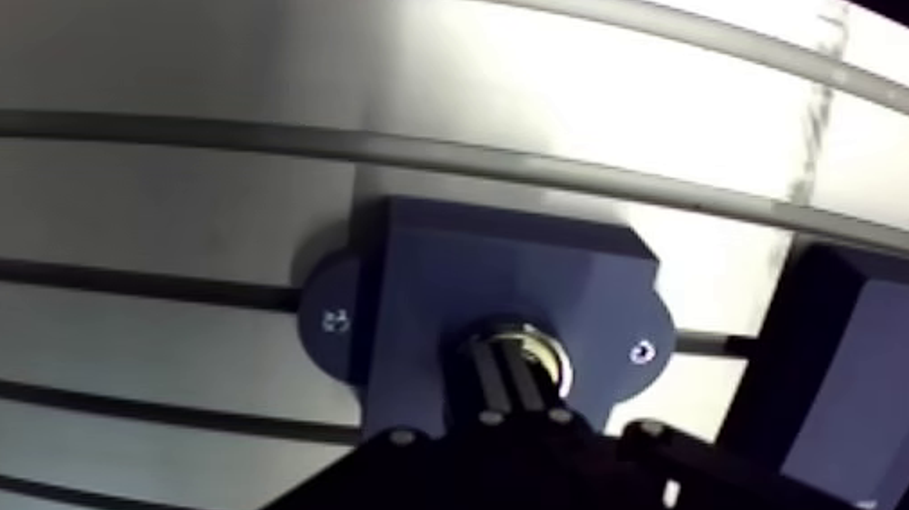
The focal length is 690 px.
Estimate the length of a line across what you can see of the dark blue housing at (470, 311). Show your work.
Physical size ≈ 10.9 cm
Edge pixels: (297, 320), (663, 303)
Size in pixels = √((663 − 297)² + (320 − 303)²) = 366 px
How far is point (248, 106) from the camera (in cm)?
18.2
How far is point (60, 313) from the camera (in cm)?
21.3
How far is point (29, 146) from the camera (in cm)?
18.6
